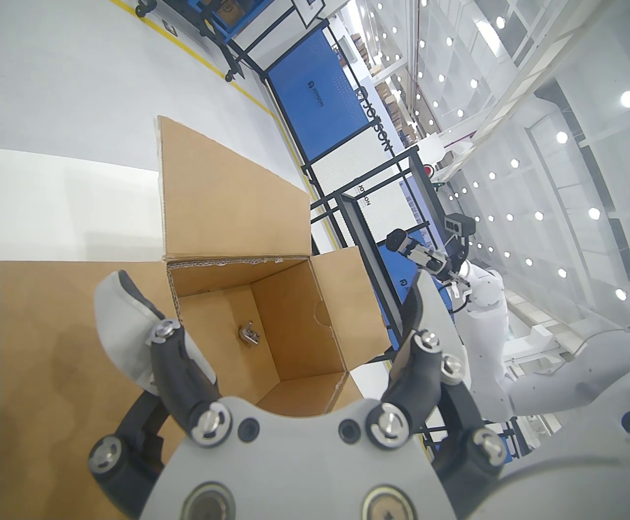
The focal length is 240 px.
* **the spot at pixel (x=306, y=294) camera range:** 46.3 cm
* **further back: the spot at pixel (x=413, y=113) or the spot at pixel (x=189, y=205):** The spot at pixel (x=413, y=113)
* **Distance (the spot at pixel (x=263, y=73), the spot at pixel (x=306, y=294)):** 410.4 cm
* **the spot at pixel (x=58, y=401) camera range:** 11.2 cm
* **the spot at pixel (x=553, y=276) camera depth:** 423.8 cm
